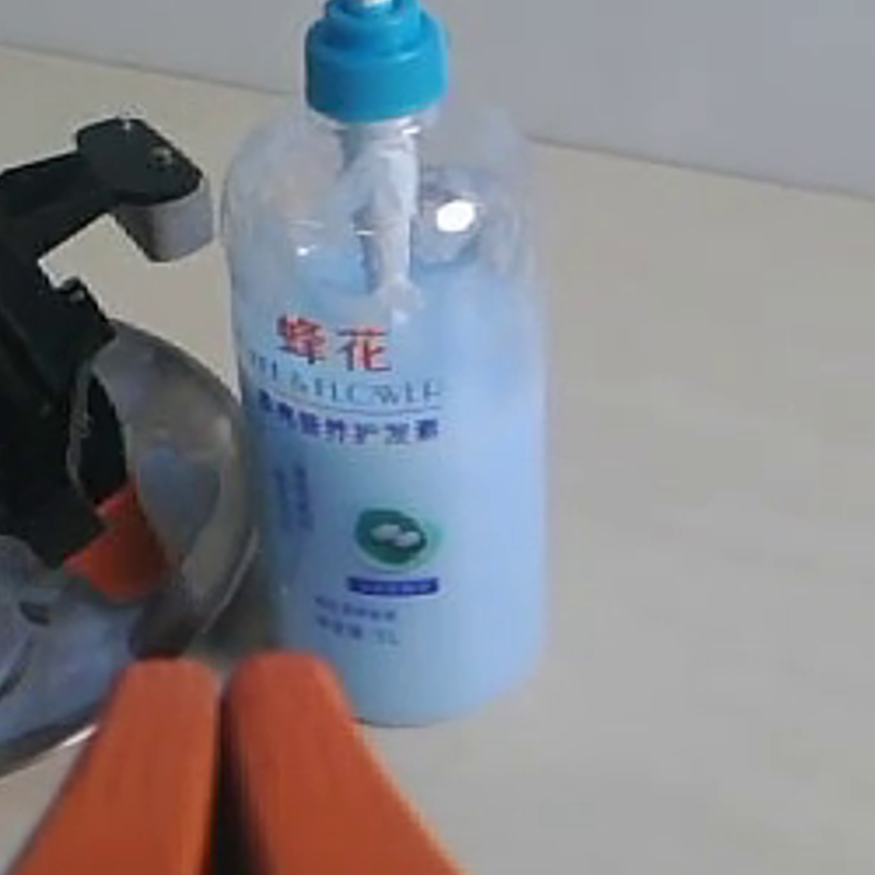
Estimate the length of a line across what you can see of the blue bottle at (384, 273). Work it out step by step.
Physical size ≈ 7.9 cm
Endpoints: (233, 291), (528, 256)
Apparent size = √((528 - 233)² + (291 - 256)²) = 297 px
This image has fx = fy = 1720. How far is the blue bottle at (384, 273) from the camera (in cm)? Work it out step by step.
Depth = focal length · physical size / apparent size = 1720 · 7.9 / 297 = 45.8 cm
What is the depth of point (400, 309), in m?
0.440
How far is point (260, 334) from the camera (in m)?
0.465
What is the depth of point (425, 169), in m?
0.439
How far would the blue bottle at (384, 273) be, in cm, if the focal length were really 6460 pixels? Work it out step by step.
Depth = focal length · physical size / apparent size = 6460 · 7.9 / 297 = 171.8 cm
